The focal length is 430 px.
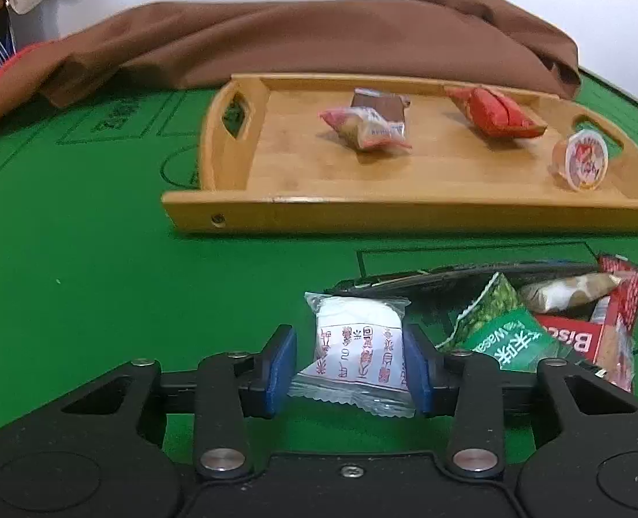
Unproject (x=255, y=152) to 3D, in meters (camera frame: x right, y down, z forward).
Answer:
(-0.048, -0.079, 0.312)

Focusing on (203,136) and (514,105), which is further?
(514,105)

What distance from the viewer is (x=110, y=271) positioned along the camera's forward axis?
0.732 ft

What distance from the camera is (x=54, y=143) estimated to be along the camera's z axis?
1.179 feet

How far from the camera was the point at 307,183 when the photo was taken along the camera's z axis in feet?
0.913

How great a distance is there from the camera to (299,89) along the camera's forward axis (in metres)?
0.427

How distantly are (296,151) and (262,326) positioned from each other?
0.162m

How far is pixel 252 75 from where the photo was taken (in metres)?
0.411

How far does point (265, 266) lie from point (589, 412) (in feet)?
0.587

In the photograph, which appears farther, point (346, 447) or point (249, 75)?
point (249, 75)

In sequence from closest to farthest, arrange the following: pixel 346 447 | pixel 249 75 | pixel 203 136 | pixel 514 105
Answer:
pixel 346 447, pixel 203 136, pixel 514 105, pixel 249 75

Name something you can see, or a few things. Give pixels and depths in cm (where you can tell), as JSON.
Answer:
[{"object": "pink packet", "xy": [368, 130], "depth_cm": 29.6}, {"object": "brown bar", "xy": [383, 103]}, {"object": "wooden tray", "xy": [411, 207], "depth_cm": 23.5}, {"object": "green table", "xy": [64, 270], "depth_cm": 22.2}, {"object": "jelly cup", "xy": [582, 158], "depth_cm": 27.1}, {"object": "red packet", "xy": [496, 112], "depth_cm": 32.9}]

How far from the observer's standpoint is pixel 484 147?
0.336 metres

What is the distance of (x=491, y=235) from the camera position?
0.831 feet

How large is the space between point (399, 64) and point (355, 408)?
0.426 meters

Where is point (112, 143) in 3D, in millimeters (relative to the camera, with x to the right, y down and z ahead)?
(-191, -102, 352)

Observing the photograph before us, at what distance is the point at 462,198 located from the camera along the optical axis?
0.233m

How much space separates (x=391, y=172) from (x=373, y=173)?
13mm
